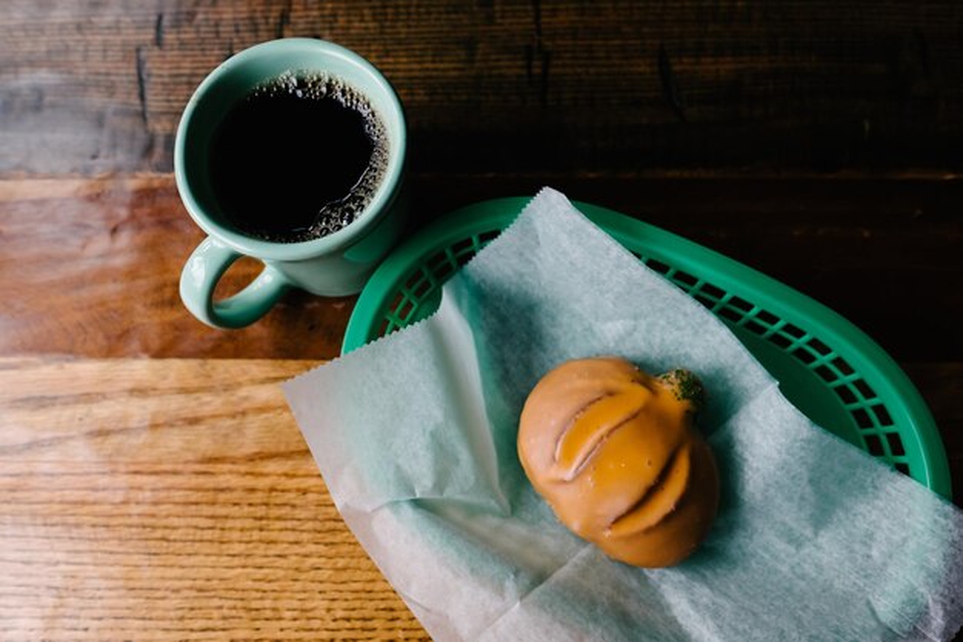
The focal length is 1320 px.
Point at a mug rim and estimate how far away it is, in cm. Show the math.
Location: (303, 245)
Endpoints: (196, 220), (396, 97)
Apparent size = √((396 - 196)² + (220 - 97)²) = 235 px
Real size ≈ 8.5 cm
Depth = focal length × real size / apparent size = 1320 × 8.5 / 235 = 47.7 cm
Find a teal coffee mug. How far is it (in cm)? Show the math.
Location: (297, 254)
Endpoints: (251, 322), (316, 42)
Apparent size = √((316 - 251)² + (322 - 42)²) = 287 px
Real size ≈ 10.9 cm
Depth = focal length × real size / apparent size = 1320 × 10.9 / 287 = 50.1 cm
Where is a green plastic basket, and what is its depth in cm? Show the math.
Location: (725, 291)
Endpoints: (402, 245), (923, 402)
Apparent size = √((923 - 402)² + (402 - 245)²) = 544 px
Real size ≈ 21.8 cm
Depth = focal length × real size / apparent size = 1320 × 21.8 / 544 = 52.9 cm
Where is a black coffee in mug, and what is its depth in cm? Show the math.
Location: (297, 159)
Endpoints: (219, 205), (376, 111)
Apparent size = √((376 - 219)² + (205 - 111)²) = 183 px
Real size ≈ 7.1 cm
Depth = focal length × real size / apparent size = 1320 × 7.1 / 183 = 51.2 cm
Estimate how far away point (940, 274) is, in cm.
55.8
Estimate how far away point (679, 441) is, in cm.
49.1
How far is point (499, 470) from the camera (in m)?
0.528
